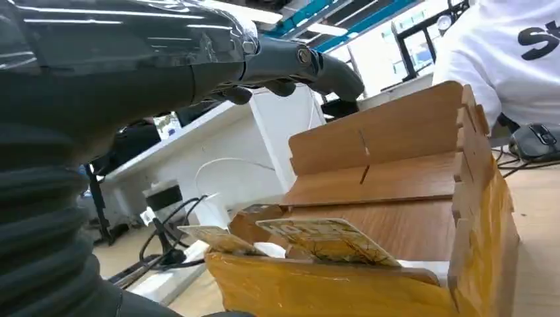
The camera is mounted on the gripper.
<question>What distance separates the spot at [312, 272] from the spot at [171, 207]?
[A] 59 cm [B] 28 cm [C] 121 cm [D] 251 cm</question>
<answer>A</answer>
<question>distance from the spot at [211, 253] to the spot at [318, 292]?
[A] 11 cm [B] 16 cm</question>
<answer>A</answer>
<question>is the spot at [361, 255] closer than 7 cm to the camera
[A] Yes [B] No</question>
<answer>B</answer>
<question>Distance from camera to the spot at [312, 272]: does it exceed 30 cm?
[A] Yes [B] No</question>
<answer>B</answer>
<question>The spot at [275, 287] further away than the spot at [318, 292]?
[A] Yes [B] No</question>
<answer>A</answer>
